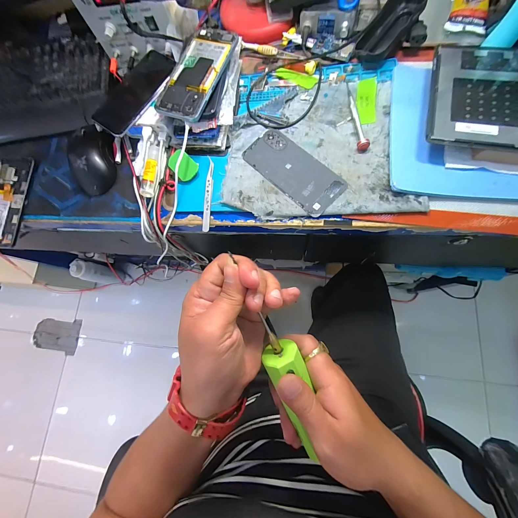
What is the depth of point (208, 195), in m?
0.376
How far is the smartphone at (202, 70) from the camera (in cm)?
37.0
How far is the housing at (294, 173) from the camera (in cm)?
37.3
